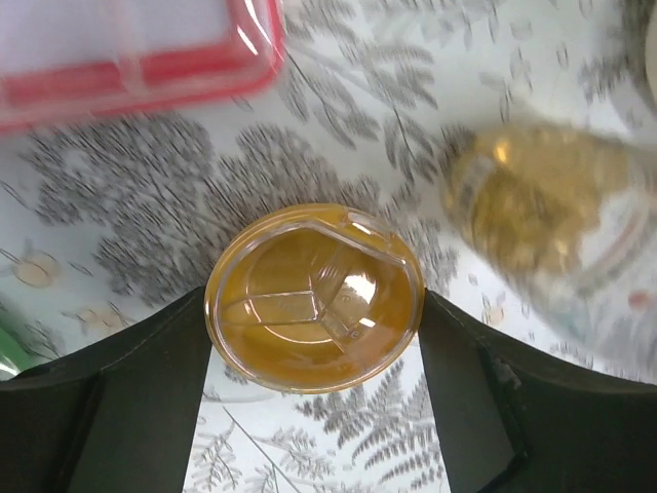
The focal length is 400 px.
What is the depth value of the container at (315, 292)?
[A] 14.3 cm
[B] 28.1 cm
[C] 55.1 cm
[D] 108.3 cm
A
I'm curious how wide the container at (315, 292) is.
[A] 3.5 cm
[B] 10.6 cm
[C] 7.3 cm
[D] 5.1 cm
C
